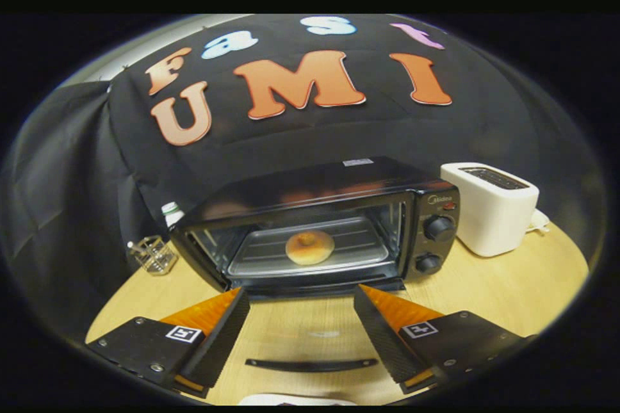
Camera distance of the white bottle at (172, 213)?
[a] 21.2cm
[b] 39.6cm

[b] 39.6cm

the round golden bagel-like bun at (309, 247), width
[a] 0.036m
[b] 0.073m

[b] 0.073m

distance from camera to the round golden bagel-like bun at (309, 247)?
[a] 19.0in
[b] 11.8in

[b] 11.8in

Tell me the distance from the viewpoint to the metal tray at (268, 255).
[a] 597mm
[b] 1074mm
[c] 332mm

[c] 332mm

